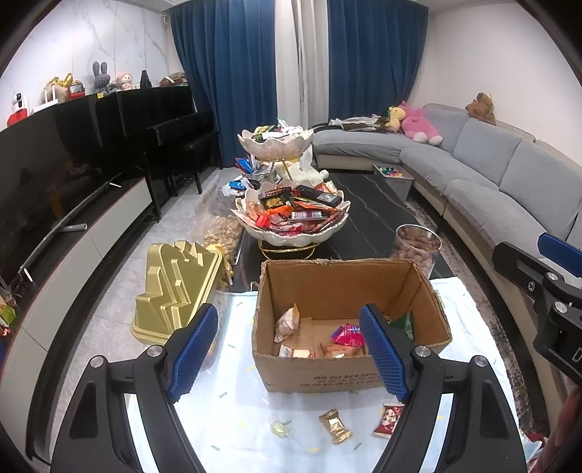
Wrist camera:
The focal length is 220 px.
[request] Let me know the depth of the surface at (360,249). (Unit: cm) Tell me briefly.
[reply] In camera coordinates, the surface at (360,249) has a depth of 57.0 cm.
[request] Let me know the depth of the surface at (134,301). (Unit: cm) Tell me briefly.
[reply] In camera coordinates, the surface at (134,301) has a depth of 94.8 cm.
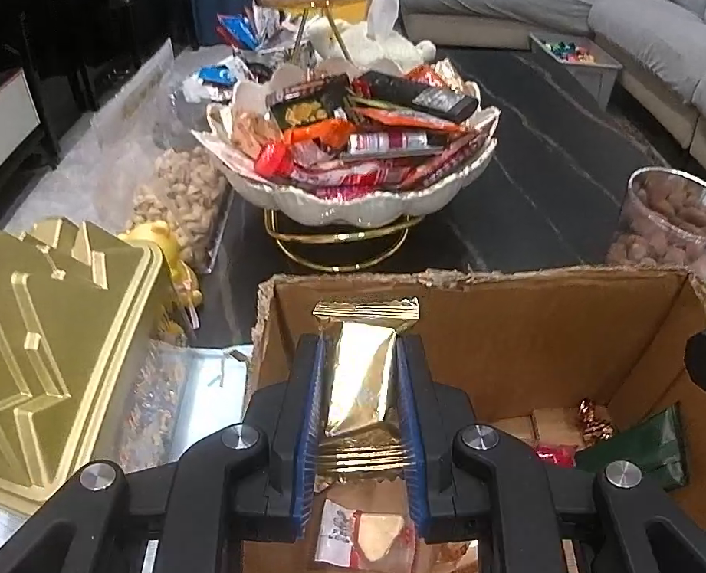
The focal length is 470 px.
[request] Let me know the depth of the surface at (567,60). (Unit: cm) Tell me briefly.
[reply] In camera coordinates, the surface at (567,60) has a depth of 139.5 cm.
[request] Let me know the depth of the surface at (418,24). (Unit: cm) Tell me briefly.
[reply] In camera coordinates, the surface at (418,24) has a depth of 155.4 cm.
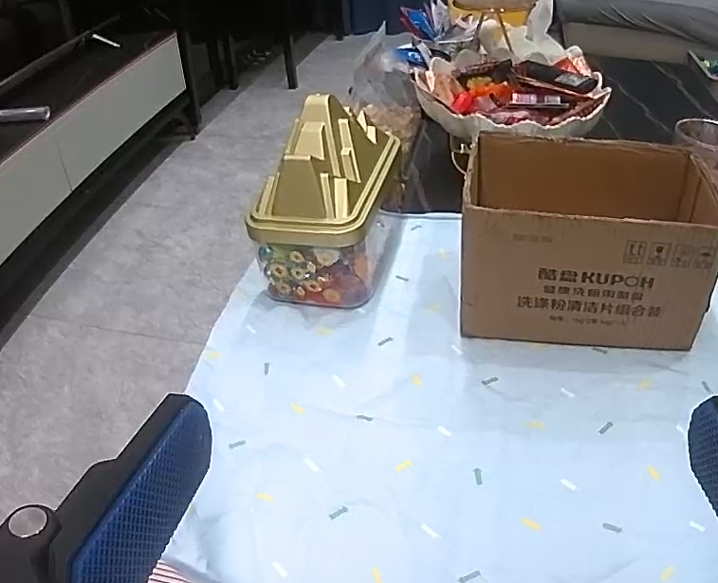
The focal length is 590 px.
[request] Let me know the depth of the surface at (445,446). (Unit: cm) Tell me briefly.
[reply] In camera coordinates, the surface at (445,446) has a depth of 46.8 cm.
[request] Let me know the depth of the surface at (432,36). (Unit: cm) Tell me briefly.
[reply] In camera coordinates, the surface at (432,36) has a depth of 108.1 cm.
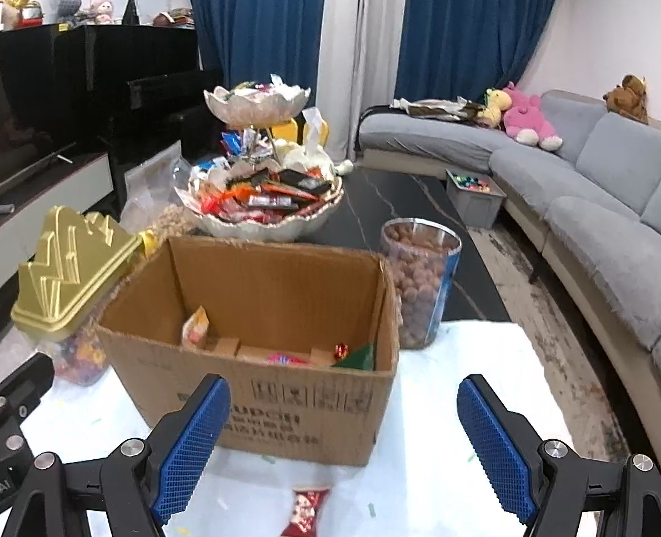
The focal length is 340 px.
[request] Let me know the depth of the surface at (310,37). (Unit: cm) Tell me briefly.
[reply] In camera coordinates, the surface at (310,37) has a depth of 205.7 cm.
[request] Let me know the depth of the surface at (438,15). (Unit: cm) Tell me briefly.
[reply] In camera coordinates, the surface at (438,15) has a depth of 196.3 cm.
